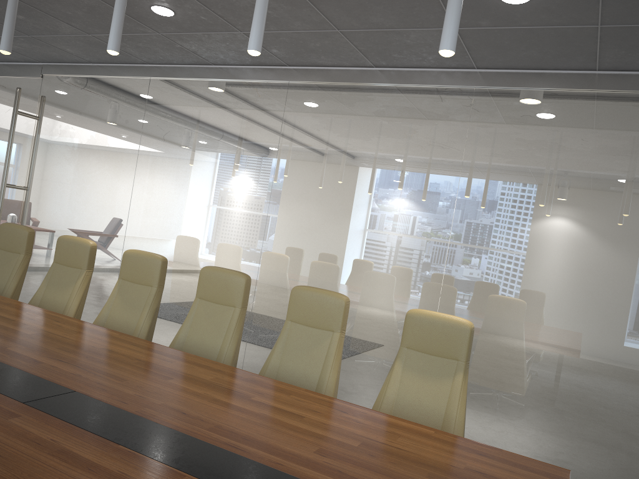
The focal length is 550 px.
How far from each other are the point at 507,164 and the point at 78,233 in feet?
17.7

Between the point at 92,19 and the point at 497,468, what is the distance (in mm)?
5333

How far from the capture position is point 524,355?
4.80 meters

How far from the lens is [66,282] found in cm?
473

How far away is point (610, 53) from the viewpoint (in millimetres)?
4259

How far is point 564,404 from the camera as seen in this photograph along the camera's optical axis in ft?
15.2

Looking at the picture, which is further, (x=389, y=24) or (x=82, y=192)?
(x=82, y=192)

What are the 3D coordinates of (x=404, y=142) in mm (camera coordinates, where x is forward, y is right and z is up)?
(5390, 830, 945)

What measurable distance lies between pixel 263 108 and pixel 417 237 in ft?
7.46

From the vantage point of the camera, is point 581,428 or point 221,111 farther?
point 221,111

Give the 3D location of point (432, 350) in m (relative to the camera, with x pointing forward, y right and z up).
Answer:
(3.43, 0.70, -0.69)

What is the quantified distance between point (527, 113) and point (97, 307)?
5.49 meters

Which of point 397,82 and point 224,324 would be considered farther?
point 397,82

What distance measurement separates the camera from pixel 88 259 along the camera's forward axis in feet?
15.4

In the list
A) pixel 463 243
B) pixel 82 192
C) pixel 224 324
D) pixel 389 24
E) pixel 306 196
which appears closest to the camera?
pixel 224 324

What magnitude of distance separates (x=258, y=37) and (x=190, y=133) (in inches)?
156

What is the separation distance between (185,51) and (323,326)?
384 cm

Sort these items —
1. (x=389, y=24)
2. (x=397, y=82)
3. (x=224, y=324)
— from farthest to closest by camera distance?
(x=397, y=82)
(x=389, y=24)
(x=224, y=324)

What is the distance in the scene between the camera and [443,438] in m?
2.67

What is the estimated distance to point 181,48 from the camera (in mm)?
5948

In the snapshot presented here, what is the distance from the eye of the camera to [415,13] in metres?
4.11

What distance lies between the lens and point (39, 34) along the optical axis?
6.32 metres

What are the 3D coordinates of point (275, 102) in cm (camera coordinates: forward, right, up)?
(606, -48, 150)
